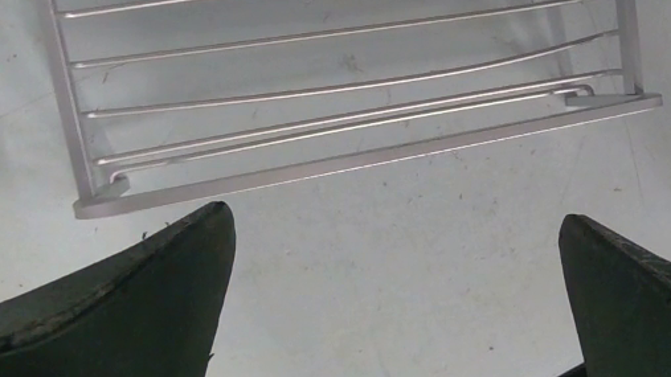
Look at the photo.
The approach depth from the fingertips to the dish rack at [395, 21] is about 21.2 centimeters.
